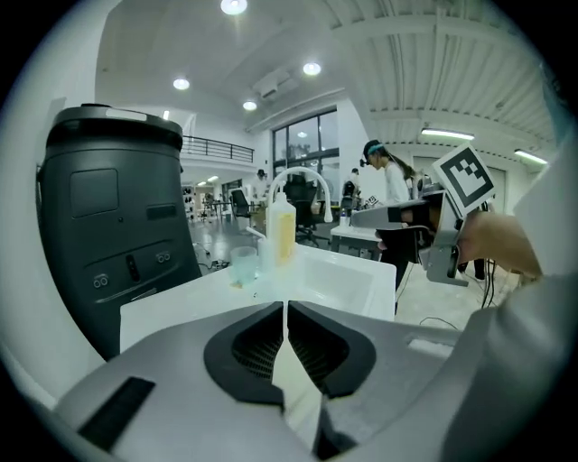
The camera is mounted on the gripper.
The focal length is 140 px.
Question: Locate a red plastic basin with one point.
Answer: Not in the image.

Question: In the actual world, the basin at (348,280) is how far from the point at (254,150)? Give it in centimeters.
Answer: About 735.5 cm.

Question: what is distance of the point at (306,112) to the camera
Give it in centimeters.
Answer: About 426.7 cm.

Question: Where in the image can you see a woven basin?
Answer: Woven basin not visible.

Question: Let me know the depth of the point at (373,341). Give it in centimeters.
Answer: About 4.7 cm.

